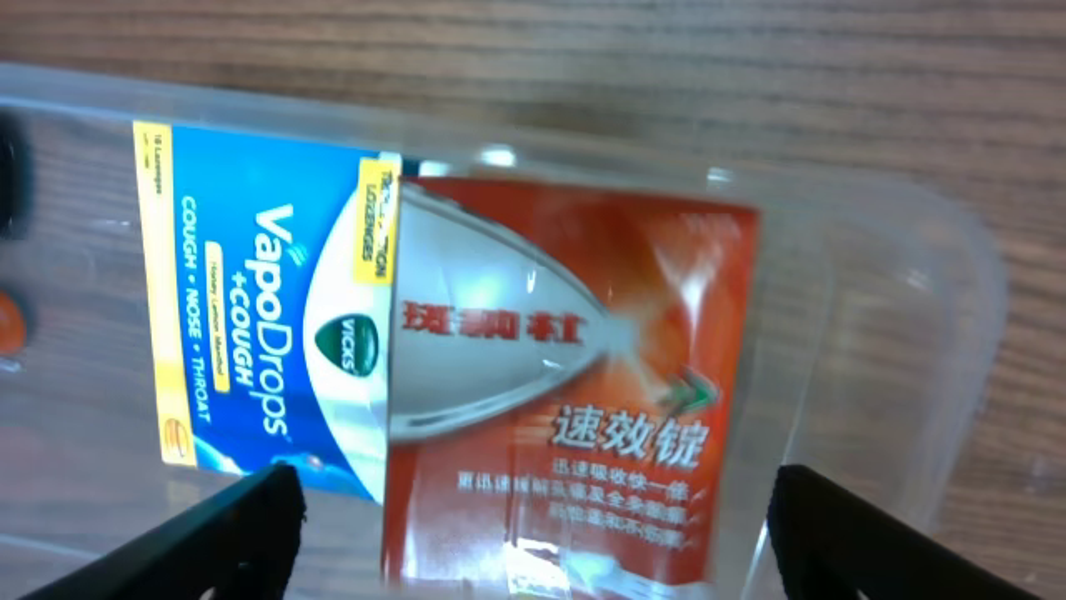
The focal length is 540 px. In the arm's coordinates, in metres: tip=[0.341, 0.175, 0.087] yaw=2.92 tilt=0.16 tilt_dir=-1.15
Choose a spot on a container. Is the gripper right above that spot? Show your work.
Container: at (878, 310)
Spot straight below the gripper: (535, 443)
Offset right in the image: about 0.104 m
Offset up in the image: about 0.007 m
Image right, in the arm's axes = (cos(yaw), sin(yaw)) = (cos(2.92), sin(2.92)) = (-0.976, 0.220)
Image up, in the arm's axes = (-sin(yaw), cos(yaw)) = (-0.220, -0.976)
Move = offset right * image right + offset up * image up = 0.104 * (-0.976, 0.220) + 0.007 * (-0.220, -0.976) = (-0.103, 0.016) m
Goal = tip + move = (0.341, 0.175) + (-0.103, 0.016) = (0.238, 0.191) m
Length of the move = sqrt((-0.103)^2 + 0.016^2) = 0.104 m
Lined up (within 0.02 m)? 0.104 >= 0.02, so no
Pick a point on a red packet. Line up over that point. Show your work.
Red packet: at (572, 307)
Spot straight below the gripper: (535, 443)
Offset right in the image: about 0.007 m
Offset up in the image: about 0.028 m
Image right, in the arm's axes = (cos(yaw), sin(yaw)) = (cos(2.92), sin(2.92)) = (-0.976, 0.220)
Image up, in the arm's axes = (-sin(yaw), cos(yaw)) = (-0.220, -0.976)
Move = offset right * image right + offset up * image up = 0.007 * (-0.976, 0.220) + 0.028 * (-0.220, -0.976) = (-0.013, -0.026) m
Goal = tip + move = (0.341, 0.175) + (-0.013, -0.026) = (0.328, 0.149) m
Length of the move = sqrt((-0.013)^2 + (-0.026)^2) = 0.029 m
Lined up before the move (within 0.02 m)? 0.029 >= 0.02, so no
